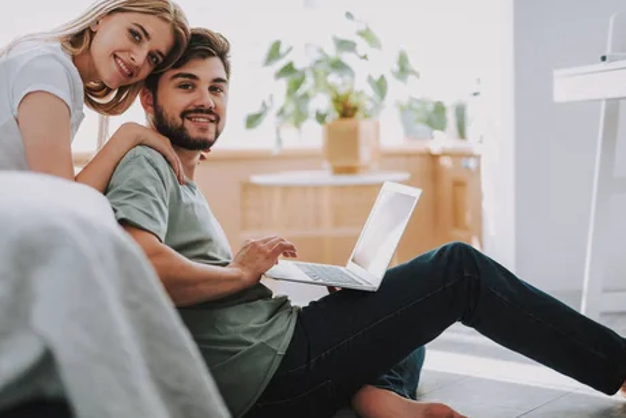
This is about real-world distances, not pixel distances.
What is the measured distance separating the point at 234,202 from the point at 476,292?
2424 mm

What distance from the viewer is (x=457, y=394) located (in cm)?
237

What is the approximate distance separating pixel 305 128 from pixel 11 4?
4.41 feet

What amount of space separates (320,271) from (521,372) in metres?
0.81

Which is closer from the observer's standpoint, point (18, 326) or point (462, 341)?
point (18, 326)

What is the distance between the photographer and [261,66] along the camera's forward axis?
427 centimetres

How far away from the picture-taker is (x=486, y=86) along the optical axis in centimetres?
403

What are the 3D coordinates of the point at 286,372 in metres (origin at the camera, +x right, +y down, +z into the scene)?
(-0.05, 0.29, 1.83)

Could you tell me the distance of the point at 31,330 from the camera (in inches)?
40.0

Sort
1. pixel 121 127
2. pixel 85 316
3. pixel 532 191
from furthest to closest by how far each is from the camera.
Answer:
1. pixel 532 191
2. pixel 121 127
3. pixel 85 316

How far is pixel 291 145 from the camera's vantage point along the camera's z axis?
4452 millimetres

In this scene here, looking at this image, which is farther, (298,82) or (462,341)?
(298,82)

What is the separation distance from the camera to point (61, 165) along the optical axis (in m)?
1.73

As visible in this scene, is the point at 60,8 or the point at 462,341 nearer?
the point at 462,341

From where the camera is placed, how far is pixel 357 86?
14.1 ft

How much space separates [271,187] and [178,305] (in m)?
2.56

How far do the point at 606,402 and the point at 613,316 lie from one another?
126 centimetres

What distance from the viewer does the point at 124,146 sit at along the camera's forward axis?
72.1 inches

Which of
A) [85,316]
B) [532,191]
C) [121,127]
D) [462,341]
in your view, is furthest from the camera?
[532,191]

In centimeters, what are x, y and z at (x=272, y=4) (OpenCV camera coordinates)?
(-17, -87, 430)

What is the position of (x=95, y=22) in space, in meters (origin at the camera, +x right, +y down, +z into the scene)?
(-0.42, -0.36, 1.94)

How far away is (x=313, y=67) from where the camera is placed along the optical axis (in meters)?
4.11

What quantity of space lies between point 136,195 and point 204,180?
2500 mm
